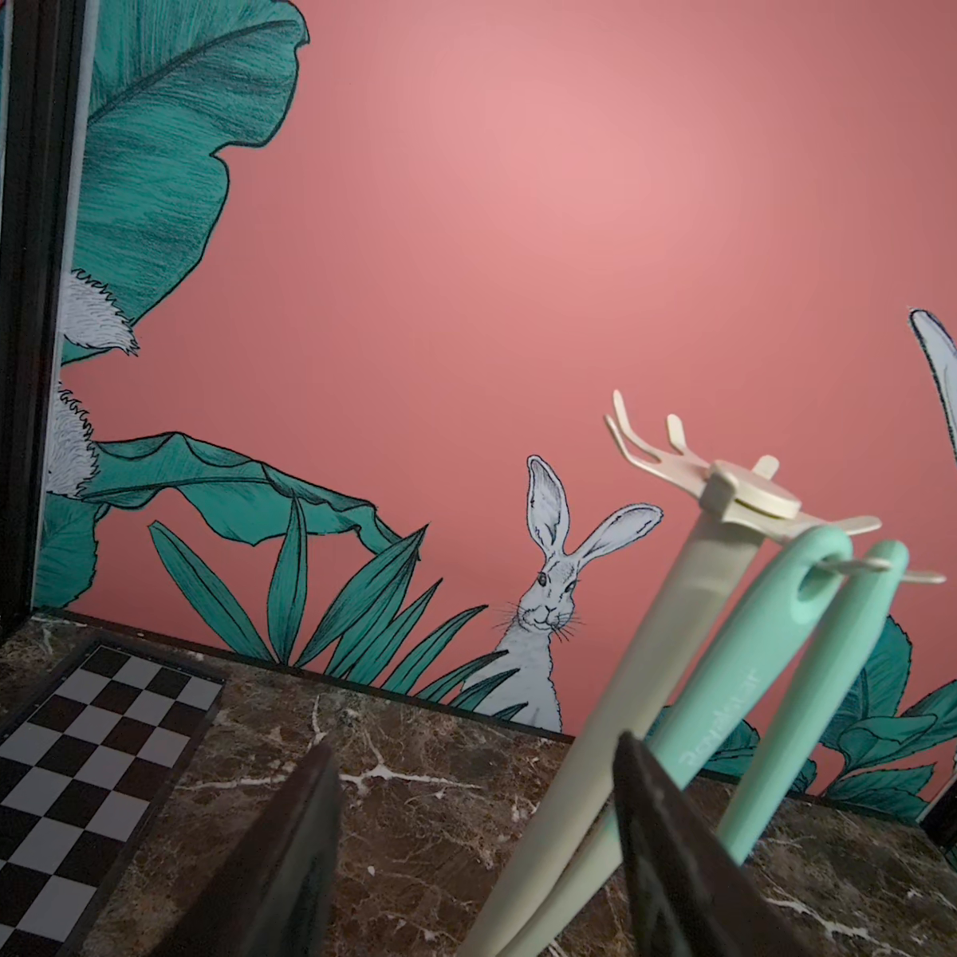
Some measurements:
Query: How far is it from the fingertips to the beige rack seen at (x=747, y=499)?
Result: My estimate: 10.4 cm.
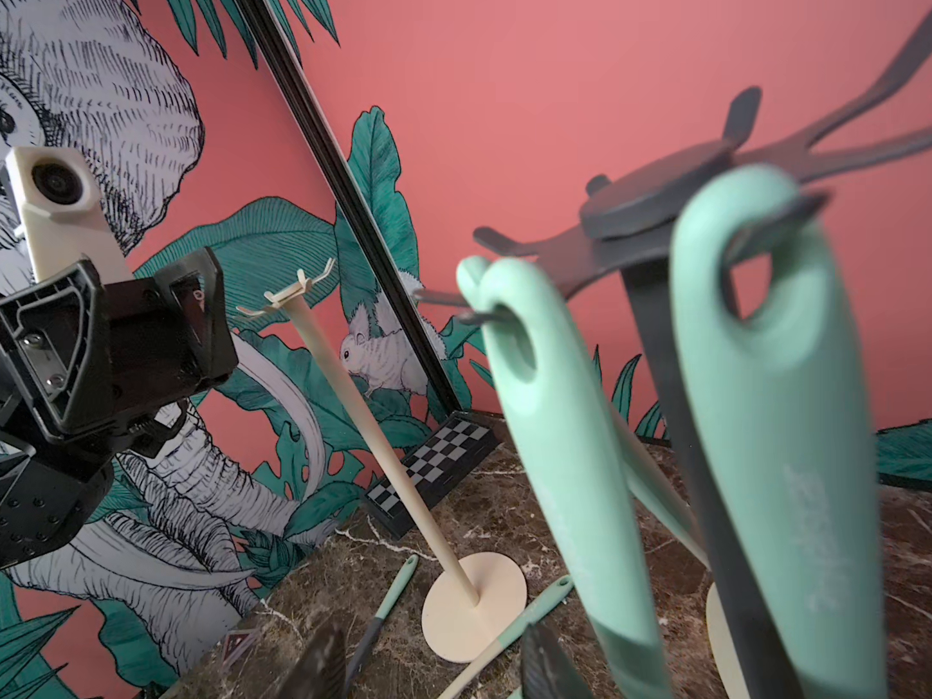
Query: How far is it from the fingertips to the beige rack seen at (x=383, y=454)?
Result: My estimate: 34.3 cm.
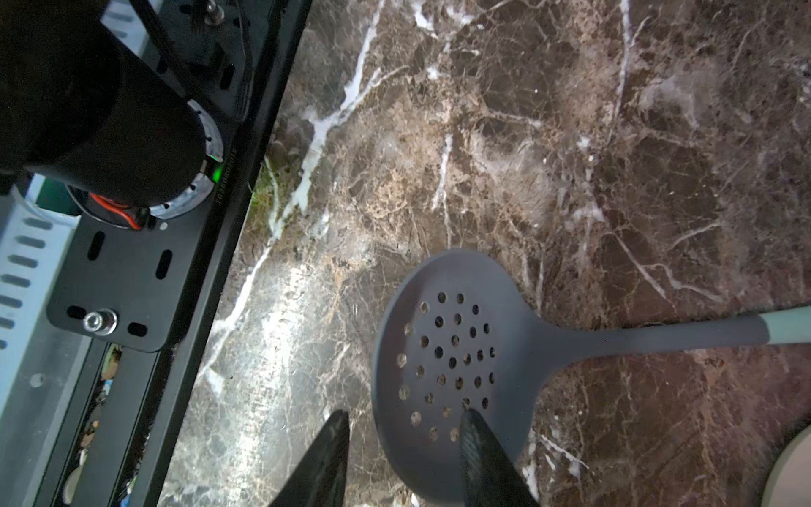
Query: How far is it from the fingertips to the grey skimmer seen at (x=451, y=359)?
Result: My estimate: 5.2 cm.
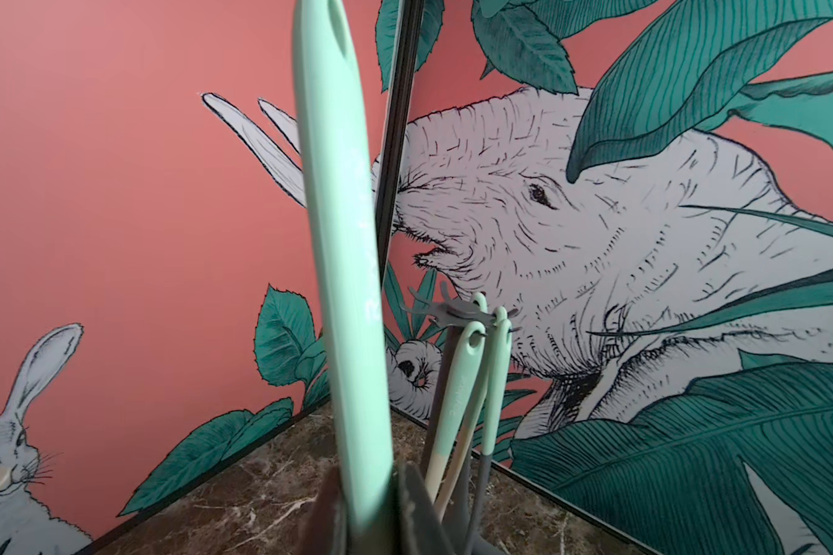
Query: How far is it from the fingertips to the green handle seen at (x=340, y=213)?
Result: My estimate: 6.0 cm.
